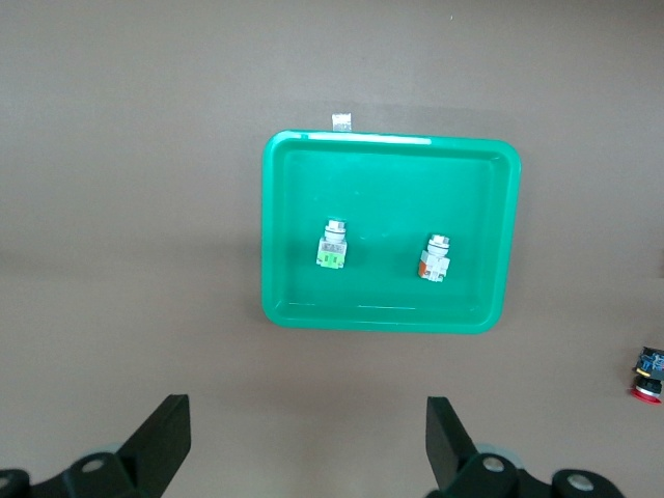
Operator: What's the actual width across the green tray in centimeters? Digits only.
Robot: 33.4
Operator: How far is the green tray from me, looking through this camera in centimeters? Digits only.
Robot: 58.2
